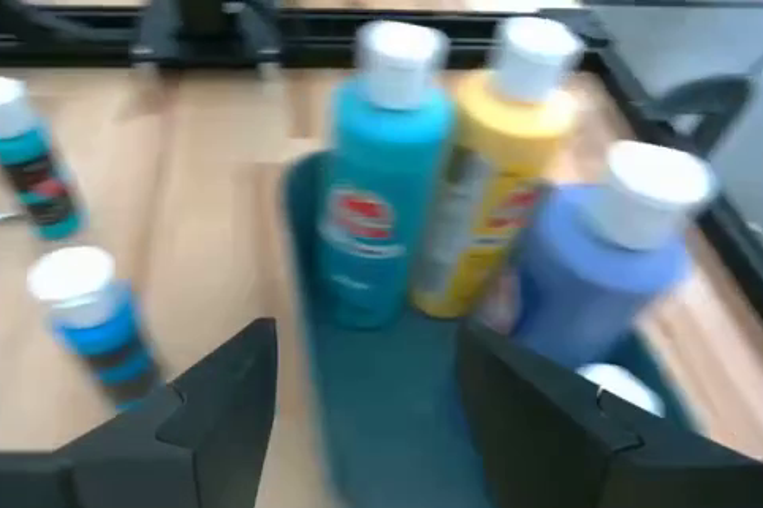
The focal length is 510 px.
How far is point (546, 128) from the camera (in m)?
0.201
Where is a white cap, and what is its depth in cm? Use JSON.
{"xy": [402, 48], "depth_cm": 18.4}
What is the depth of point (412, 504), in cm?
24.4
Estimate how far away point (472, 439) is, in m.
0.265
